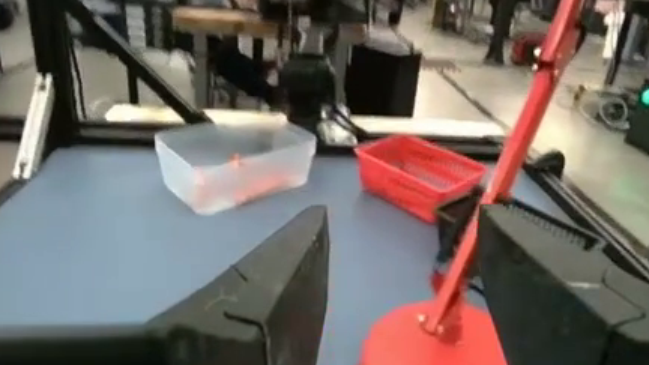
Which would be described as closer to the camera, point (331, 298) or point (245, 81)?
point (331, 298)

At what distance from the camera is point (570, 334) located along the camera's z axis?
6.8 cm

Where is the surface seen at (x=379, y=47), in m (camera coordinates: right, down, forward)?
(0.312, -0.765, 2.722)

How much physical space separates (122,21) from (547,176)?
188.7cm

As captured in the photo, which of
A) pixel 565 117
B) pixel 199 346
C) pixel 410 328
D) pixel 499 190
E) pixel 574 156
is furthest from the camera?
pixel 565 117

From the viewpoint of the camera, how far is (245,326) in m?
0.06

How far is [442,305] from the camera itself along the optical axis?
14.15 inches

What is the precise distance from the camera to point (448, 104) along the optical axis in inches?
142.48

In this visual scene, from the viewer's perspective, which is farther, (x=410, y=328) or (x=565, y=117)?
(x=565, y=117)

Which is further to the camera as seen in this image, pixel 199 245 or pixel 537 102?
pixel 199 245

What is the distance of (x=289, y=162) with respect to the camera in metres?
0.65

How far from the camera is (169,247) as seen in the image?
21.19 inches

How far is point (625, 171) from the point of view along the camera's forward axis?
2.83m

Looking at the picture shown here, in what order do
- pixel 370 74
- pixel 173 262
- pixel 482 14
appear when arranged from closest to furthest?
1. pixel 173 262
2. pixel 370 74
3. pixel 482 14

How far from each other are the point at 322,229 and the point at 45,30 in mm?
742

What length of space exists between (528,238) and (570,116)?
4226 millimetres

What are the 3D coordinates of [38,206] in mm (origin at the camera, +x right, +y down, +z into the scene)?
(-336, 27, 601)

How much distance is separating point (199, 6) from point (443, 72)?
3031mm

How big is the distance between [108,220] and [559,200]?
587 millimetres

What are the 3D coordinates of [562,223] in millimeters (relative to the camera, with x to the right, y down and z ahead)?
(267, 46, 534)

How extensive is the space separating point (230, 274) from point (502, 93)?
436.9cm

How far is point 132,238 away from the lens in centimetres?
55.3

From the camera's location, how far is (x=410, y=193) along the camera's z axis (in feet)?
2.02
